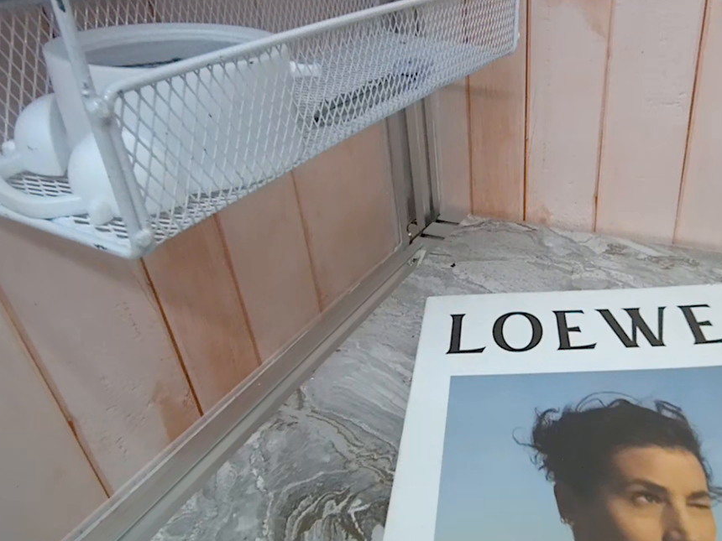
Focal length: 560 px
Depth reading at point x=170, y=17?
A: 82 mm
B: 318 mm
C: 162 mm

B

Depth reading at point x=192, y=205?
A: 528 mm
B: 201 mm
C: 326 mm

B

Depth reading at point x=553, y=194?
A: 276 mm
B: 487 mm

B

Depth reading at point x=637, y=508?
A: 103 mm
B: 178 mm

B

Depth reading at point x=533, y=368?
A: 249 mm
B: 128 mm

A

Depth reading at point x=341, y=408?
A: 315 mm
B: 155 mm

A

